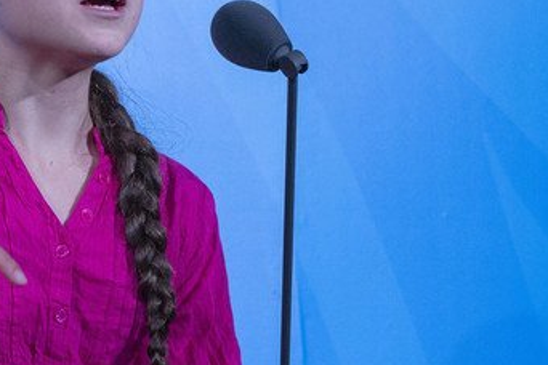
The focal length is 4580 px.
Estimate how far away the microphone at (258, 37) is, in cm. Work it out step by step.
Opposite edges: (232, 0), (286, 74)
Physical size across the line of sight ≈ 7.9 cm
Apparent size = √((286 − 232)² + (74 − 0)²) = 92 px
Distance from the camera = focal length × physical size / apparent size = 4580 × 7.9 / 92 = 393.3 cm
